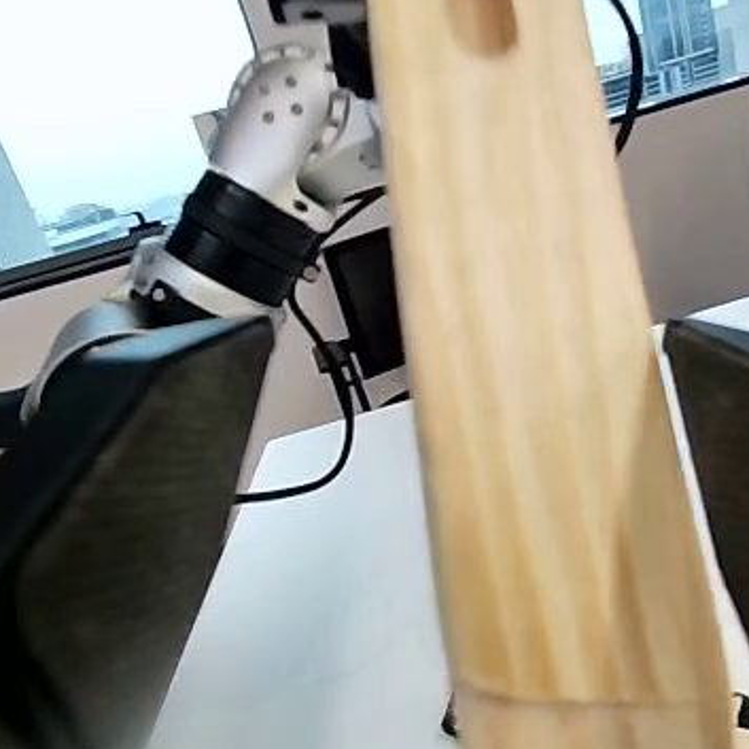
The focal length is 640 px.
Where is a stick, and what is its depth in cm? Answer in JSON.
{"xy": [573, 590], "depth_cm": 8.0}
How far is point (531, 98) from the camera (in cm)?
9.4
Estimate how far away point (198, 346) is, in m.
0.08
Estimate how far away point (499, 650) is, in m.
0.08
